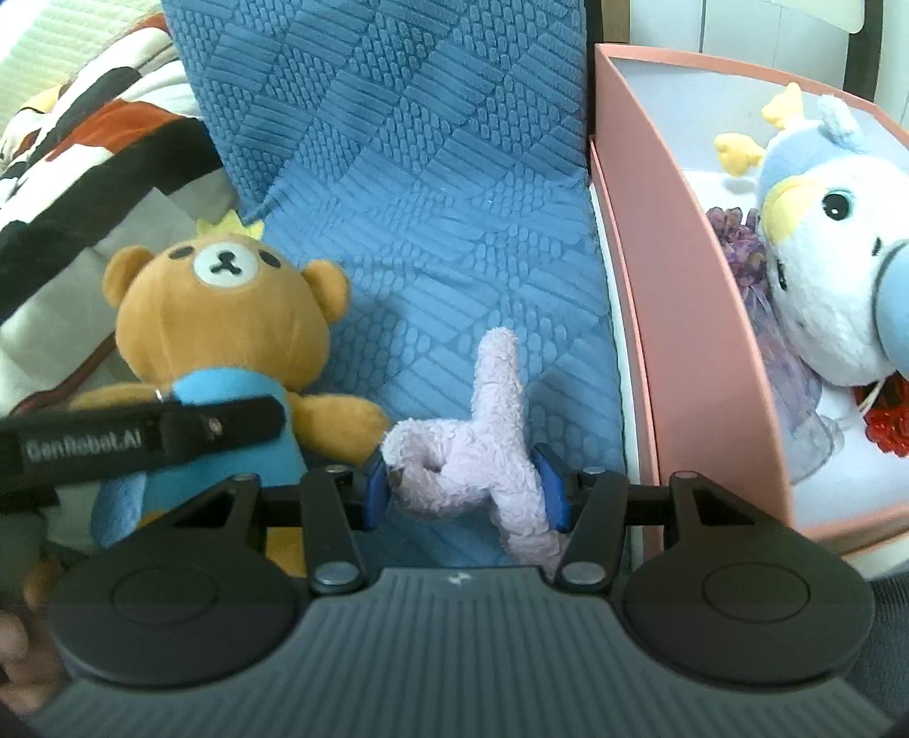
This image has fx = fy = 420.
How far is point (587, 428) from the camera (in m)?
0.219
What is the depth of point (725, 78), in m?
0.221
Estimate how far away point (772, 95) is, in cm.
21.8
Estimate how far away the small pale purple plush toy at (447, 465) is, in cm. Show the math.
True size: about 4.1 cm
Edges: (396, 477), (526, 448)
Size in pixels = sqrt((526 - 396)^2 + (477 - 448)^2) = 133 px
Depth = focal length * true size / size in pixels = 420 * 4.1 / 133 = 12.9 cm
